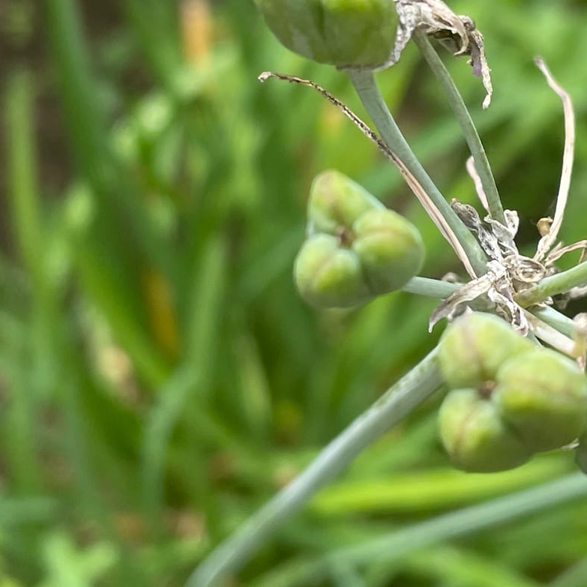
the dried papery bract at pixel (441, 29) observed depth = 2 inches
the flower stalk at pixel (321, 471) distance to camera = 2 inches
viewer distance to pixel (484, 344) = 2 inches
